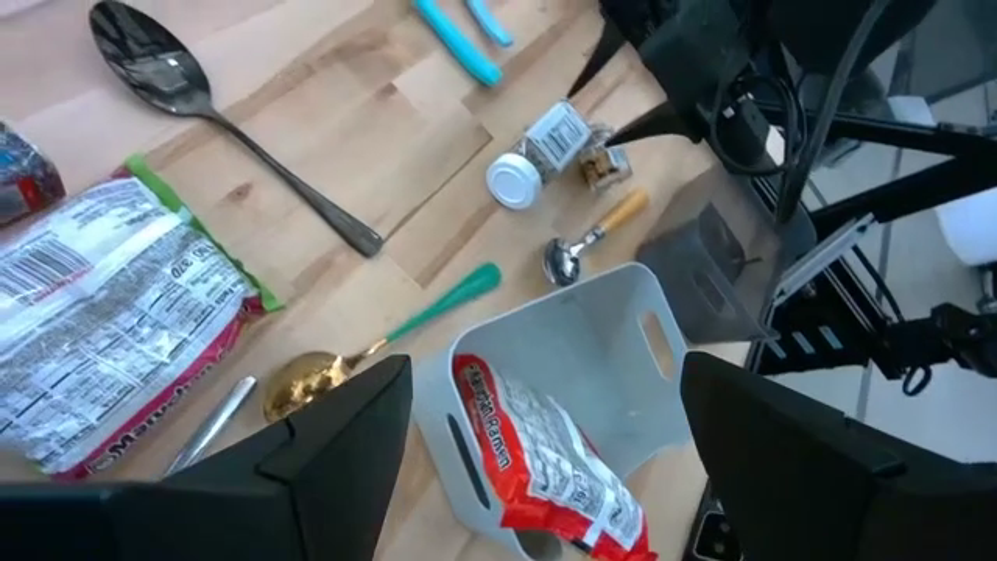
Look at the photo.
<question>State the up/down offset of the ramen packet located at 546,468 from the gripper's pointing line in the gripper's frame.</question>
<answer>Down by 0.119 m.</answer>
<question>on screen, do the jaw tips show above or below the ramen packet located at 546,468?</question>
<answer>Above.</answer>
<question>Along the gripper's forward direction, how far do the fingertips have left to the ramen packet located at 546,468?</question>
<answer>0.112 m.</answer>
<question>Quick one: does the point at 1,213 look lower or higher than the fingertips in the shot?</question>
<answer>Higher.</answer>
